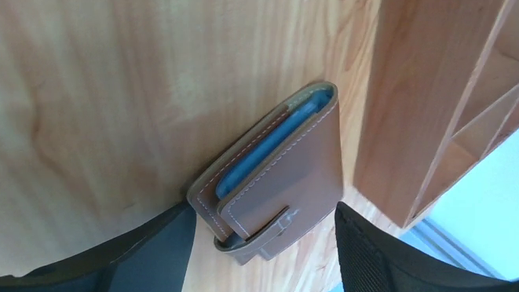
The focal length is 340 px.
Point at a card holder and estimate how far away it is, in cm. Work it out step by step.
Pixel: (287, 195)
Opposite edges: (215, 236), (339, 127)
Size in pixels = sqrt((339 - 215)^2 + (236 - 127)^2) = 165 px
True size: about 7.3 cm
Depth = focal length * true size / size in pixels = 340 * 7.3 / 165 = 15.0 cm
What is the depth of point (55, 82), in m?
0.086
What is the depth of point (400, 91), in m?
0.165
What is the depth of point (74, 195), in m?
0.110
